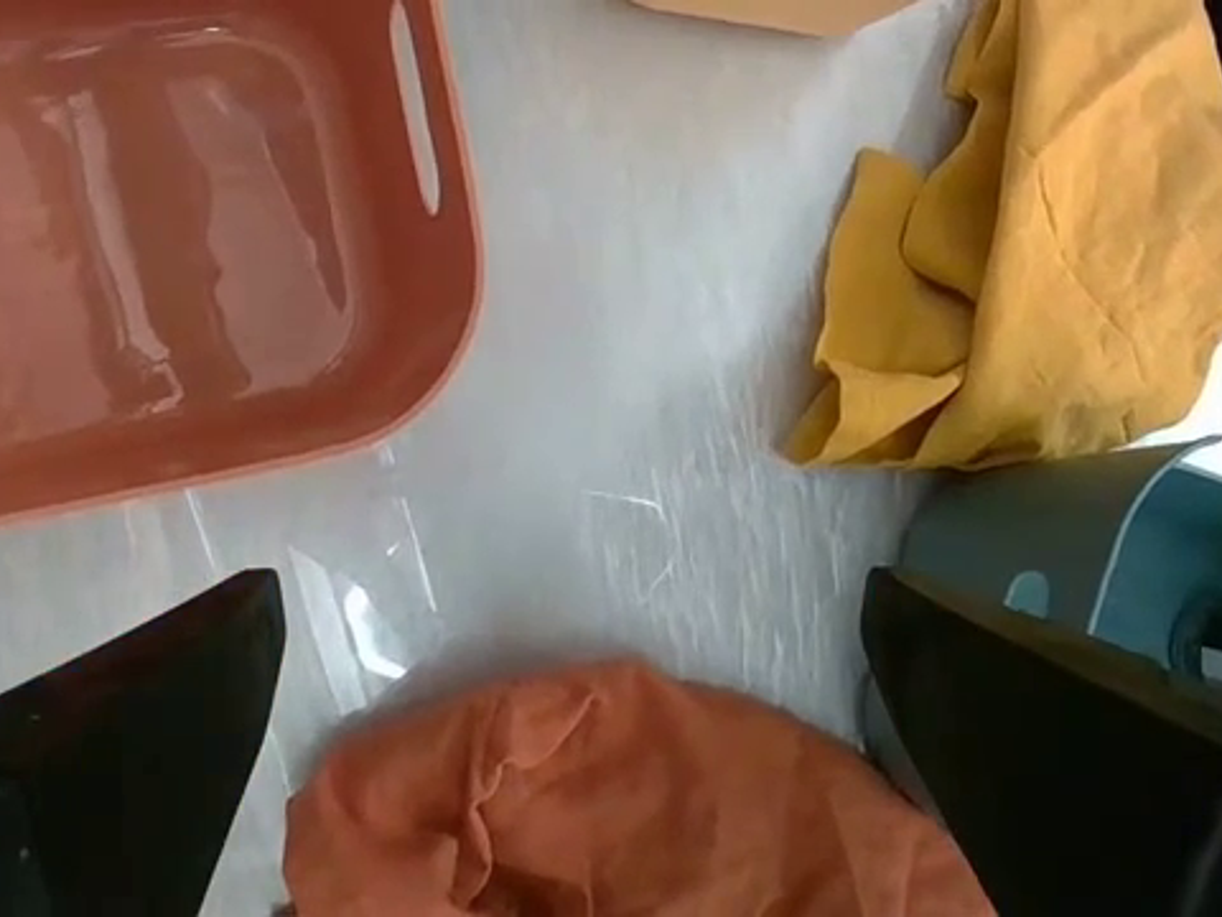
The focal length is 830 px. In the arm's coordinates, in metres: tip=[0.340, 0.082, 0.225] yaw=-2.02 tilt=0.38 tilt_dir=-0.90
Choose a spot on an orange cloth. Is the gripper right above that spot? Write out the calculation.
Orange cloth: pixel (617, 790)
Going straight down, the gripper lands at: (432, 494)
Offset right in the image ~ 0.073 m
Offset up in the image ~ -0.118 m
Image right, in the arm's axes = (cos(yaw), sin(yaw)) = (cos(-2.02), sin(-2.02)) = (-0.434, -0.901)
Image up, in the arm's axes = (-sin(yaw), cos(yaw)) = (0.901, -0.434)
Move = offset right * image right + offset up * image up = 0.073 * (-0.434, -0.901) + (-0.118) * (0.901, -0.434) = (-0.138, -0.015) m
Target = tip + move = (0.340, 0.082) + (-0.138, -0.015) = (0.202, 0.067) m
Length of the move = sqrt((-0.138)**2 + (-0.015)**2) = 0.139 m
Lined up (within 0.02 m)? 0.139 >= 0.02, so no
